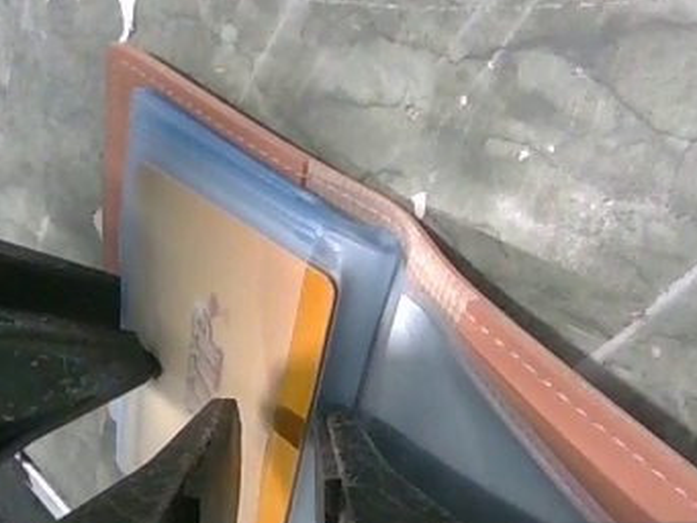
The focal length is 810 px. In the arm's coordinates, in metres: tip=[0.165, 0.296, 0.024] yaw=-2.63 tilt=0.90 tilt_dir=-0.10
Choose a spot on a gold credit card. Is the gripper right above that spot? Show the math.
Gold credit card: pixel (231, 309)
Where the gripper would land: (299, 405)
Gap right in the picture: about -0.019 m
Gap up in the picture: about 0.014 m
Picture right, in the arm's axes = (cos(yaw), sin(yaw)) = (cos(-2.63), sin(-2.63)) = (-0.872, -0.490)
Picture up, in the arm's axes = (-sin(yaw), cos(yaw)) = (0.490, -0.872)
Move = gap right * picture right + gap up * picture up = -0.019 * (-0.872, -0.490) + 0.014 * (0.490, -0.872) = (0.023, -0.003) m
Goal = tip + move = (0.165, 0.296) + (0.023, -0.003) = (0.188, 0.293) m
Distance to move = sqrt(0.023^2 + (-0.003)^2) = 0.023 m
Lined up (within 0.02 m)? 0.023 >= 0.02, so no
